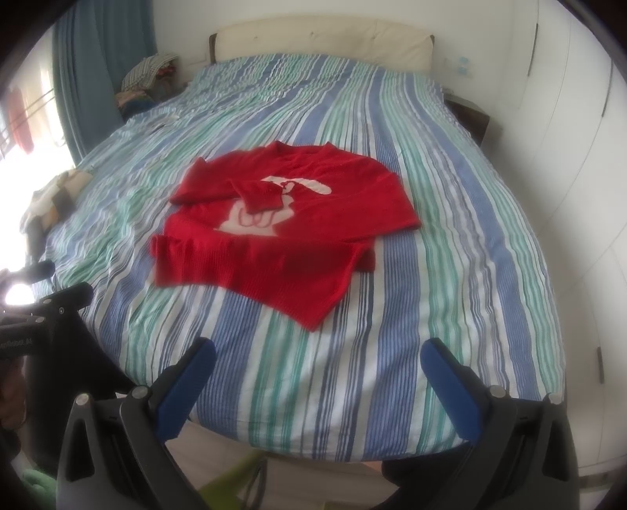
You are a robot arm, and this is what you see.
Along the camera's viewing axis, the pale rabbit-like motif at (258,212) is 390 mm out.
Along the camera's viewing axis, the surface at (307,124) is 619 mm out.
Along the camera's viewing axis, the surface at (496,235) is 369 mm out.
